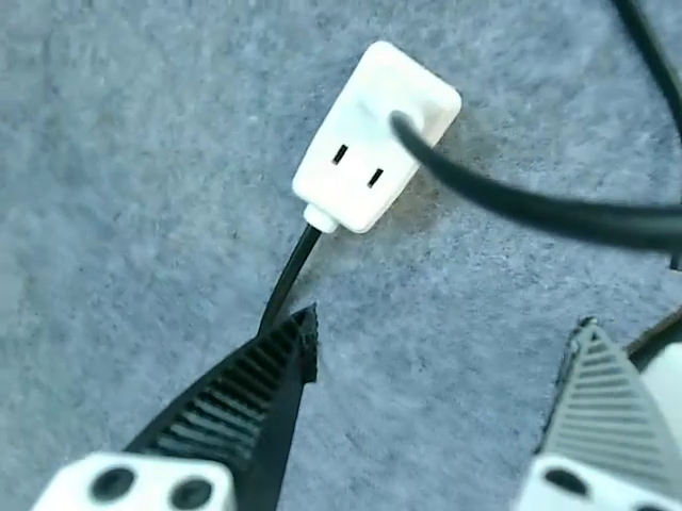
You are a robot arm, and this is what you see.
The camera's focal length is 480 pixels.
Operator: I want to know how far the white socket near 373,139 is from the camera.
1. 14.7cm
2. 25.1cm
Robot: 1.
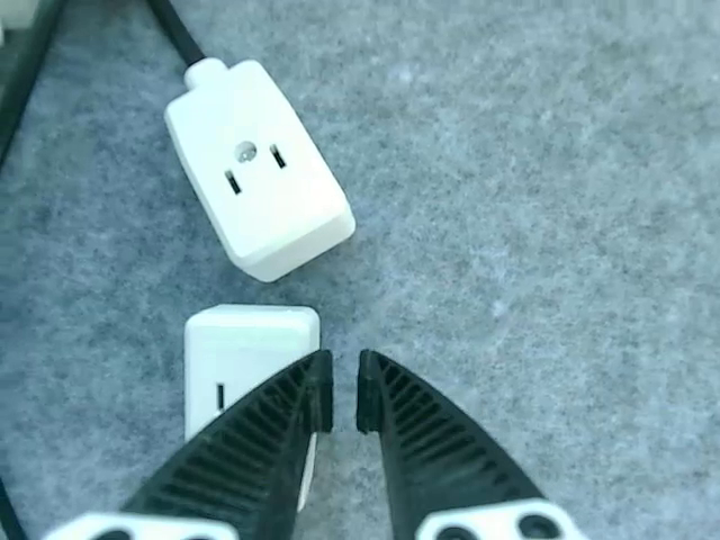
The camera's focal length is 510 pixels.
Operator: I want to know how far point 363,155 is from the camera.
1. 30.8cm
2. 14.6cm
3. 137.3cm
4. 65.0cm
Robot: 2.
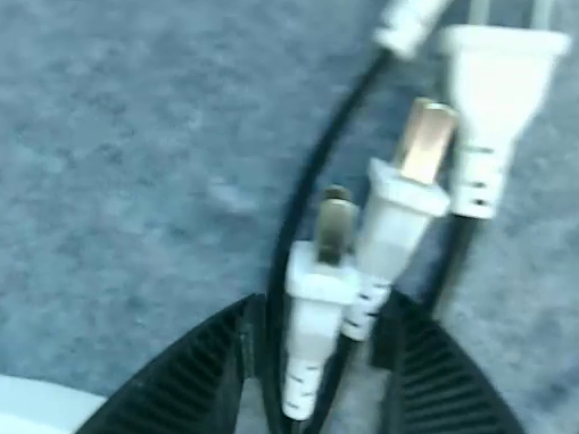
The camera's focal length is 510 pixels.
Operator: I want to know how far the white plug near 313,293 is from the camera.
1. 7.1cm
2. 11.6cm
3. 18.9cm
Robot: 2.
